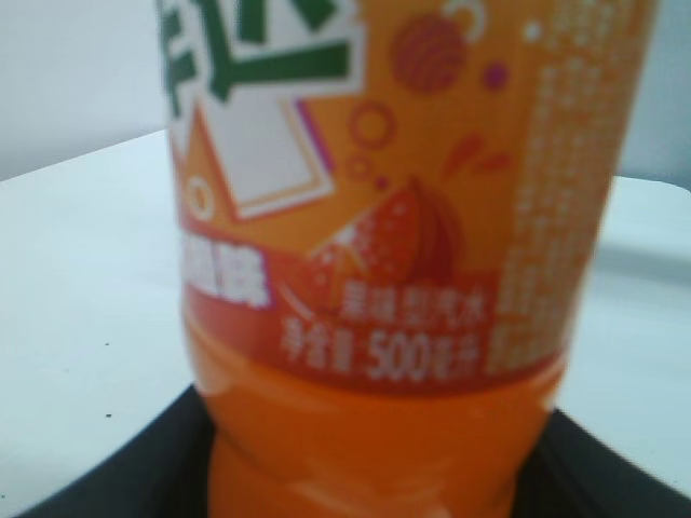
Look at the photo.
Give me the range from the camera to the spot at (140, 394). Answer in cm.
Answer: ~25.4 cm
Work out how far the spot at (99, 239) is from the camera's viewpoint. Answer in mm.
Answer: ~388 mm
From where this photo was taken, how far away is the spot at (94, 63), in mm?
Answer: ~594 mm
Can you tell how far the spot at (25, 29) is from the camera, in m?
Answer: ~0.523 m
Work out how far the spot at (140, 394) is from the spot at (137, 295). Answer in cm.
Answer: ~9.0 cm
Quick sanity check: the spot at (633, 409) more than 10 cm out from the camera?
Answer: yep
